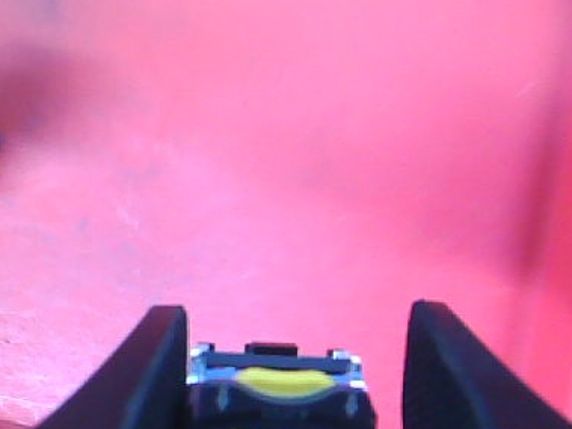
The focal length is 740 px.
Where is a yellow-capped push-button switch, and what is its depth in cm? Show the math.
Pixel: (275, 382)
Opposite edges: (236, 380), (334, 386)
Size in the image = √((334 - 236)² + (386 - 380)²) = 98 px
Actual size ≈ 1.4 cm
Depth = focal length · actual size / size in the image = 740 · 1.4 / 98 = 10.6 cm
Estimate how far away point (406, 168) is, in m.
0.279
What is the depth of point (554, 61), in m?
0.284
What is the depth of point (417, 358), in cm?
10.7
